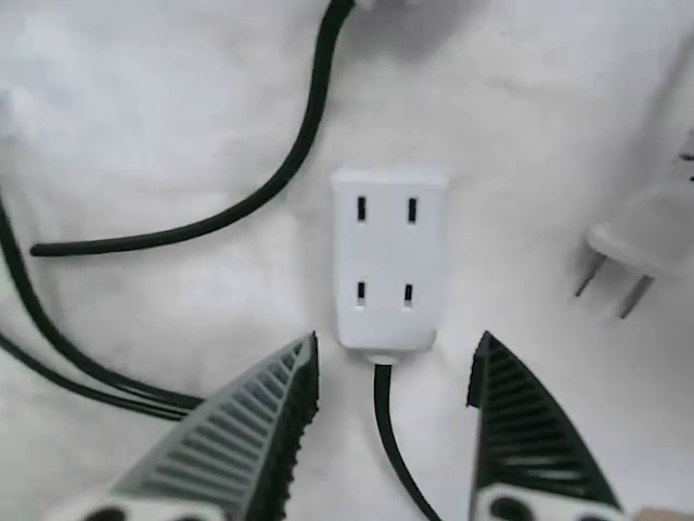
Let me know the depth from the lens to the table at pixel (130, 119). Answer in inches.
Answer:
5.4
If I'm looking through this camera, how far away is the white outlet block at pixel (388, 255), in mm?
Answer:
121
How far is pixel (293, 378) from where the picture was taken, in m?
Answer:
0.107
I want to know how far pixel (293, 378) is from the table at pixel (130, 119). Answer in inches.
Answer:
3.4
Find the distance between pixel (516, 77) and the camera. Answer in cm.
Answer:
12.5
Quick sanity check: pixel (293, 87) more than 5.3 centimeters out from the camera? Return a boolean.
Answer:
true
